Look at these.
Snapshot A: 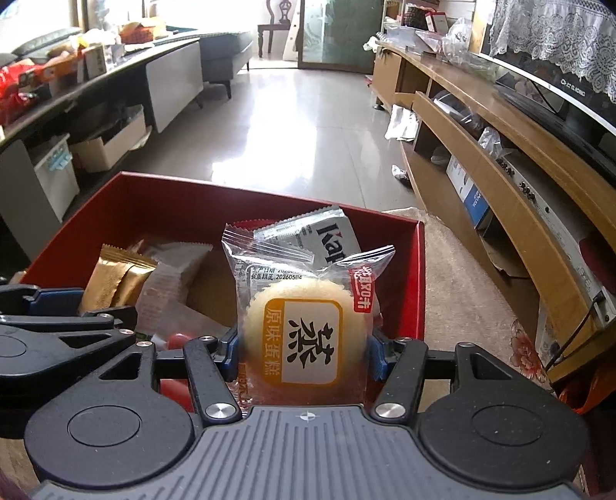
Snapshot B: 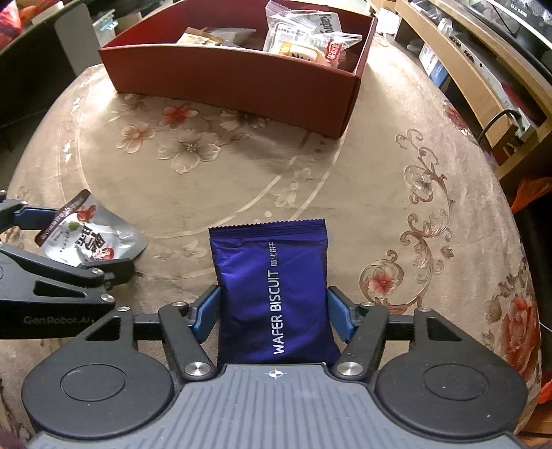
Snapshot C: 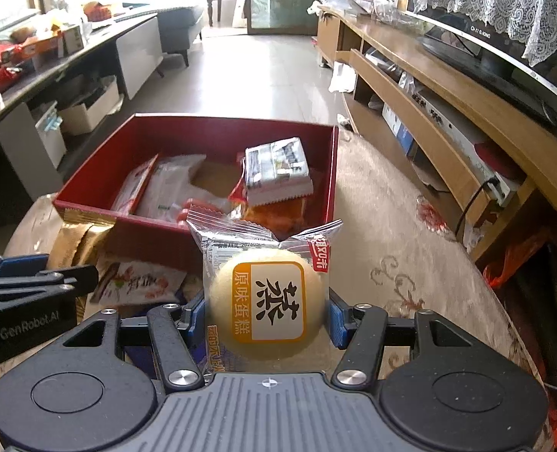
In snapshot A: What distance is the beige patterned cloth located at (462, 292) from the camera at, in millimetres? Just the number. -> 226
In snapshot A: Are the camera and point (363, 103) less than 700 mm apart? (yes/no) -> no
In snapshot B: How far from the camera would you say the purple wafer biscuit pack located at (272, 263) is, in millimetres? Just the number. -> 136
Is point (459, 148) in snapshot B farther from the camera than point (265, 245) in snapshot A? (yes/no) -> yes
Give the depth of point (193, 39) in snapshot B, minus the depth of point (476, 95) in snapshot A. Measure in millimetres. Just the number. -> -160
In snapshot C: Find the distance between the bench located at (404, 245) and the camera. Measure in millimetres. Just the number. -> 282
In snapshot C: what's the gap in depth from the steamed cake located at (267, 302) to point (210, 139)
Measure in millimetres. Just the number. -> 238
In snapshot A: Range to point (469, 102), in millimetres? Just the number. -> 358
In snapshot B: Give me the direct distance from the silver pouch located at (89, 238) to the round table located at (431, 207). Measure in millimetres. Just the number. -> 265
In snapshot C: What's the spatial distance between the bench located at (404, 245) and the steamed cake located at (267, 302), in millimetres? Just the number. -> 225
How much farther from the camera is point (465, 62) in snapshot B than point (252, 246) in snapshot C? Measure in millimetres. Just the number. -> 151
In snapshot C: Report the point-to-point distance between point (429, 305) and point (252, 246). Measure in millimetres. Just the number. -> 205
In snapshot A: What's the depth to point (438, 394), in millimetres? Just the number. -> 169
